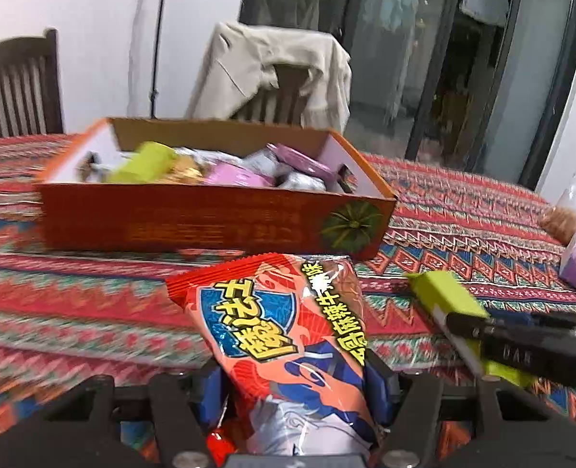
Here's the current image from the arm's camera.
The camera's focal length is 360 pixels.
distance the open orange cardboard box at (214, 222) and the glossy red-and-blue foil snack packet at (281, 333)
Roughly 189 millimeters.
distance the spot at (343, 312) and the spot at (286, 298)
Roughly 24 millimeters.
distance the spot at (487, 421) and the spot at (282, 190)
Roughly 248 millimeters.
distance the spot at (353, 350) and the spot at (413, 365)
Roughly 142 millimeters.
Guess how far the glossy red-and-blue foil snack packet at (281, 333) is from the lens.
The camera is 128 millimeters from the glossy red-and-blue foil snack packet at (281, 333).
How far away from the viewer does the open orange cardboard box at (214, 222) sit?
The camera is 302 millimeters from the open orange cardboard box at (214, 222).
